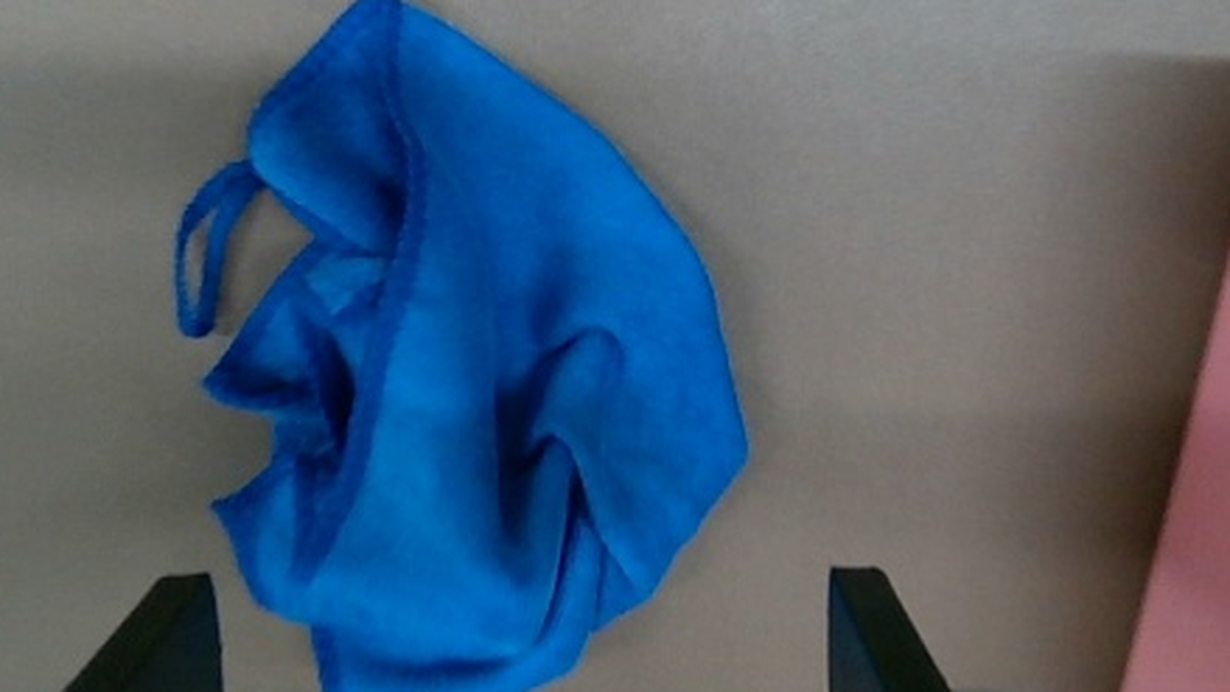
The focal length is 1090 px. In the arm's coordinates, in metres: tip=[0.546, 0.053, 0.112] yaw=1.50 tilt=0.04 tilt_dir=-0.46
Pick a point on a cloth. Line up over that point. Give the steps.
Cloth: at (486, 365)
Where the gripper would land: (550, 399)
Error right in the image ≈ -0.015 m
Error up in the image ≈ 0.009 m
Image right, in the arm's axes = (cos(yaw), sin(yaw)) = (cos(1.50), sin(1.50)) = (0.071, 0.997)
Image up, in the arm's axes = (-sin(yaw), cos(yaw)) = (-0.997, 0.071)
Move = error right × image right + error up × image up = -0.015 × (0.071, 0.997) + 0.009 × (-0.997, 0.071) = (-0.010, -0.014) m
Goal = tip + move = (0.546, 0.053) + (-0.010, -0.014) = (0.536, 0.039) m
Length of the move = √((-0.010)² + (-0.014)²) = 0.017 m
Lined up to begin with (within 0.02 m)? 0.017 < 0.02, so yes
